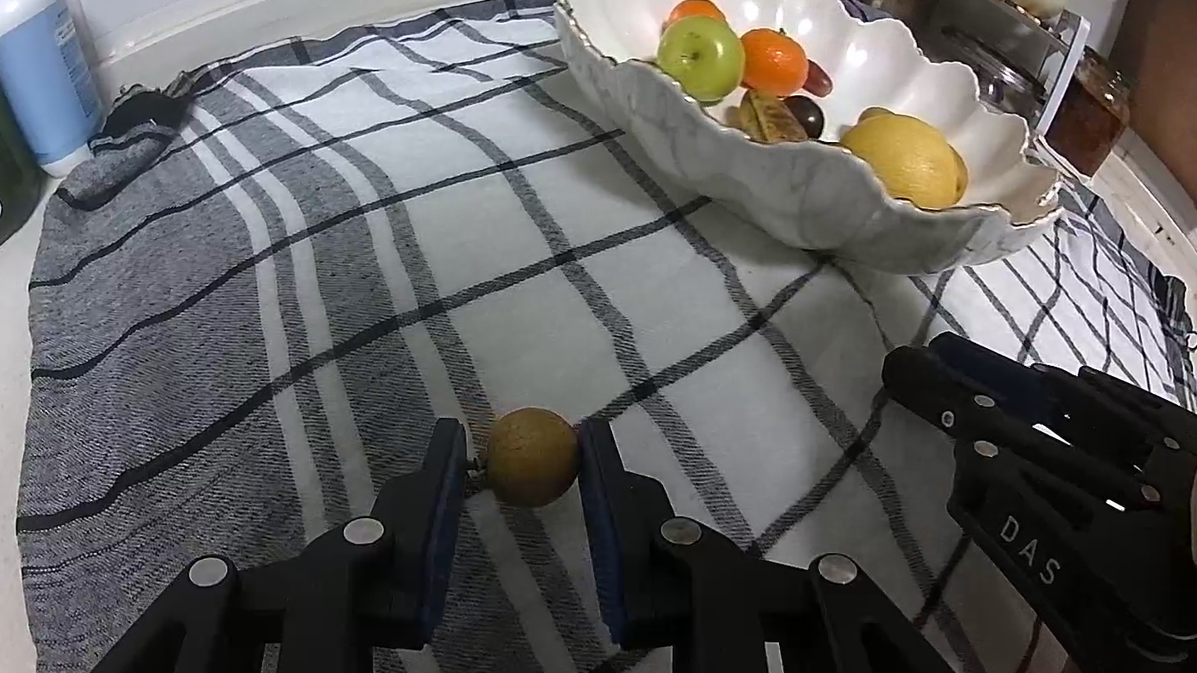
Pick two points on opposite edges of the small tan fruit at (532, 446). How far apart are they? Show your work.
Real size: about 2.3 cm
Endpoints: (532, 407), (532, 506)
Size in pixels = 506 - 407 = 99 px
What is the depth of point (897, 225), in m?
0.136
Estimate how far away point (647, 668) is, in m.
0.104
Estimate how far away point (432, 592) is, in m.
0.068
